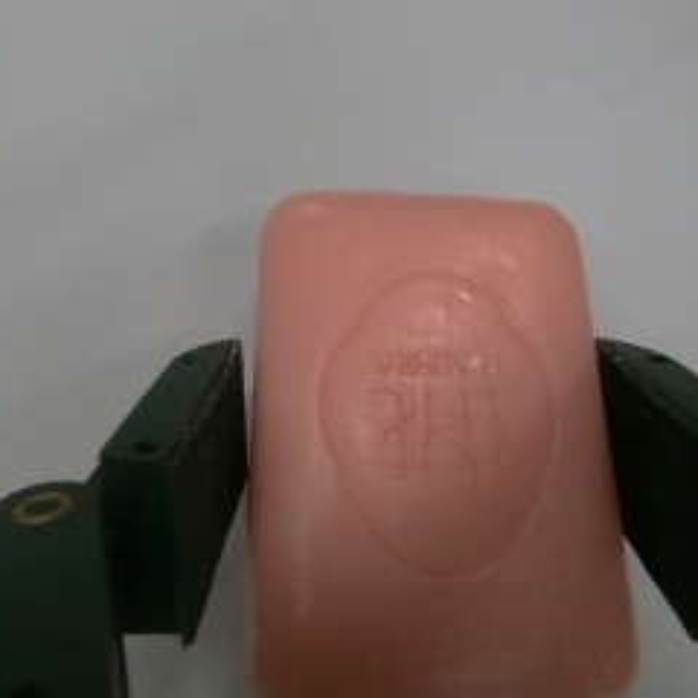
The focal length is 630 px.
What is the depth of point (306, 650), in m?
0.069
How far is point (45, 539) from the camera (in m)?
0.060
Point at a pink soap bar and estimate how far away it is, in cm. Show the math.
Pixel: (440, 574)
Edge pixels: (254, 446), (606, 446)
Size in the image = 606 − 254 = 352 px
Actual size ≈ 4.3 cm
Distance = focal length × actual size ÷ size in the image = 630 × 4.3 ÷ 352 = 7.7 cm
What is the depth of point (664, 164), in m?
0.140
